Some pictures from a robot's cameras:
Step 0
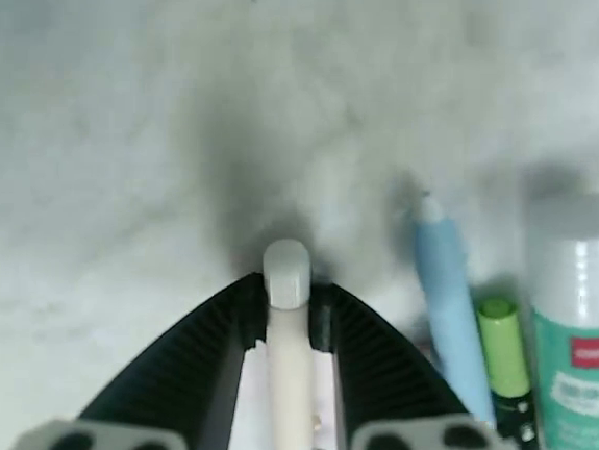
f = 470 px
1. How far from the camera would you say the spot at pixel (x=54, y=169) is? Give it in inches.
5.1
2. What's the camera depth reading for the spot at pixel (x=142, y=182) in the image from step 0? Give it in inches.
5.0
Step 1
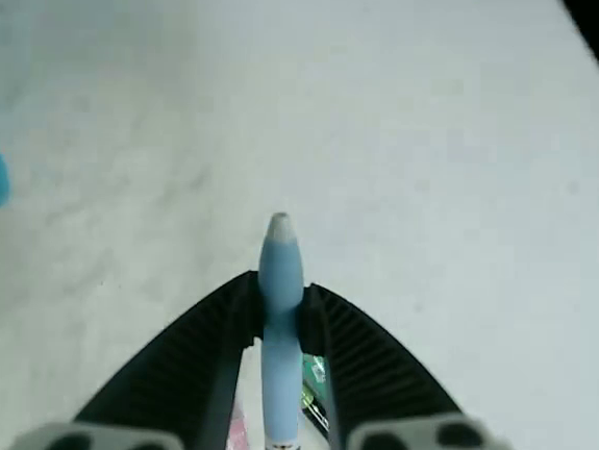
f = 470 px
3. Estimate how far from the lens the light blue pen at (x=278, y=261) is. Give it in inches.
5.0
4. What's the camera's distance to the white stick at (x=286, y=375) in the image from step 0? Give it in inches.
5.4
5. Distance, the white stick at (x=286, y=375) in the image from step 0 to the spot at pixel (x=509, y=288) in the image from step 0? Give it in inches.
2.7
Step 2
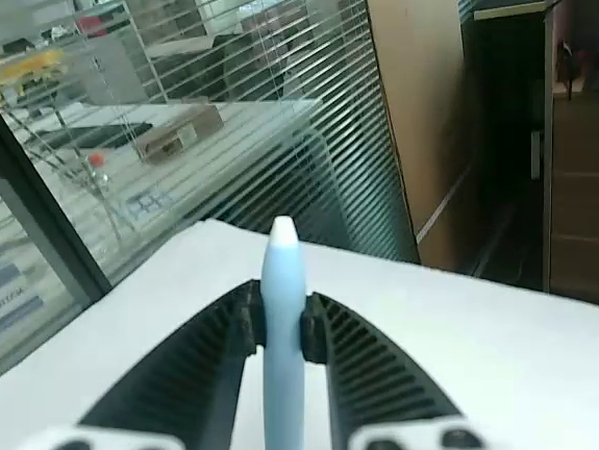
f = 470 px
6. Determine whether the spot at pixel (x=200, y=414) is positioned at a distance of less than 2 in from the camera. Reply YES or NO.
NO
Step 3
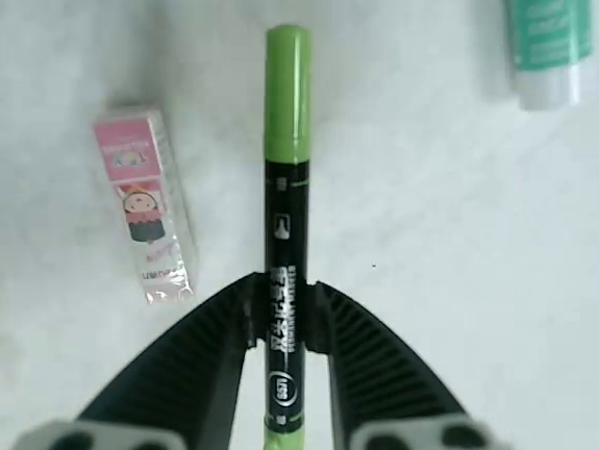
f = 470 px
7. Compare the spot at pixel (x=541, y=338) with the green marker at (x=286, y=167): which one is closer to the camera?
green marker at (x=286, y=167)
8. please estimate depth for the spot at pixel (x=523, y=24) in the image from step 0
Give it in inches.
4.1
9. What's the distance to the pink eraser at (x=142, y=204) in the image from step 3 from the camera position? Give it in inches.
5.6
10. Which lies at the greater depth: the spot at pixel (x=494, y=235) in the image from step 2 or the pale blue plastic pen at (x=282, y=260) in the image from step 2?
spot at pixel (x=494, y=235) in the image from step 2
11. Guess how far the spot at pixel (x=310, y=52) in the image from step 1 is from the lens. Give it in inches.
9.4
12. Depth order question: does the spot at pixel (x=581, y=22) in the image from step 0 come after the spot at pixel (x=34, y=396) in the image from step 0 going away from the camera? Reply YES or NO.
NO
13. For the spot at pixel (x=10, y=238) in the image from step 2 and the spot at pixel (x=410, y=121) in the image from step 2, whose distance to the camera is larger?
spot at pixel (x=410, y=121) in the image from step 2
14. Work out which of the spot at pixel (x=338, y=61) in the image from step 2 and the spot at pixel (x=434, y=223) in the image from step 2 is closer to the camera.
spot at pixel (x=338, y=61) in the image from step 2
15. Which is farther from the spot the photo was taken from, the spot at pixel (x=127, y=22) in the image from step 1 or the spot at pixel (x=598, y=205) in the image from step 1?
spot at pixel (x=598, y=205) in the image from step 1
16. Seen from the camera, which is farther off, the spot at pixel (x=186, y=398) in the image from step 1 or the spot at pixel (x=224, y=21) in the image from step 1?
spot at pixel (x=224, y=21) in the image from step 1
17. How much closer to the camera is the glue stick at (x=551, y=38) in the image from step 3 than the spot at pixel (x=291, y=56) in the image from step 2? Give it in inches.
31.0
